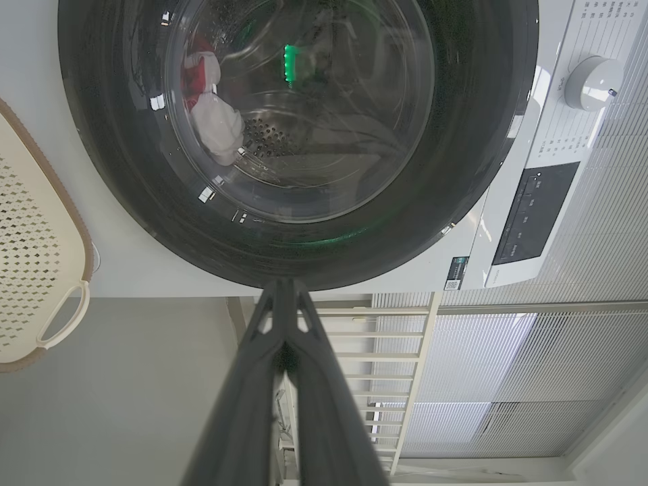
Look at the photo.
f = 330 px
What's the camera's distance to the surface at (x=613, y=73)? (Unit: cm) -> 36.1 cm
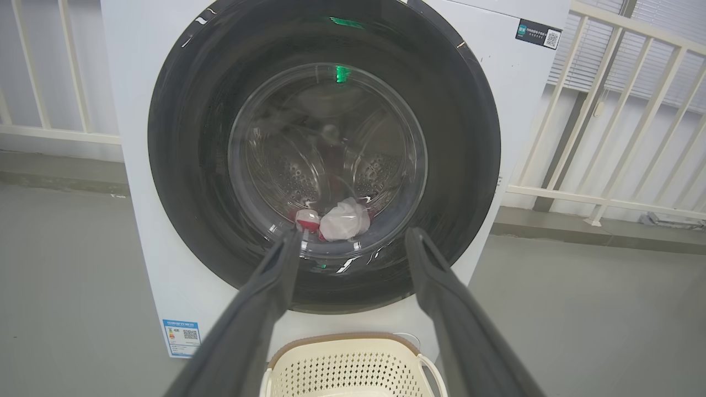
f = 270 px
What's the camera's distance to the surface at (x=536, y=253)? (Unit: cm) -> 115.0 cm
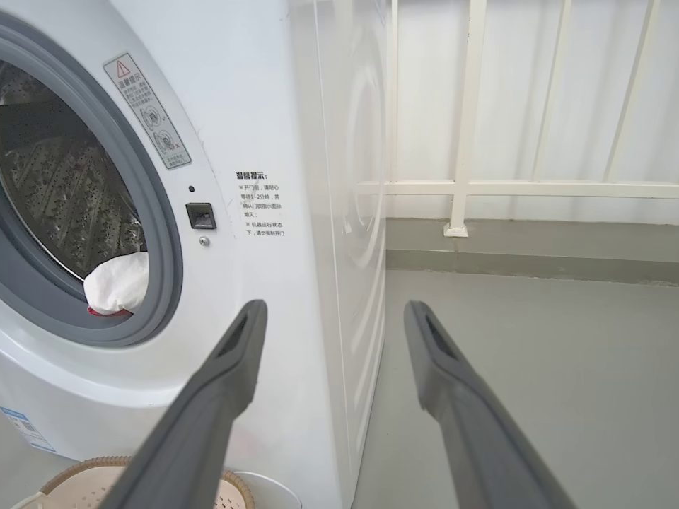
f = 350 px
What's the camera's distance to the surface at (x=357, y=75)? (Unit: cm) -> 31.8 cm
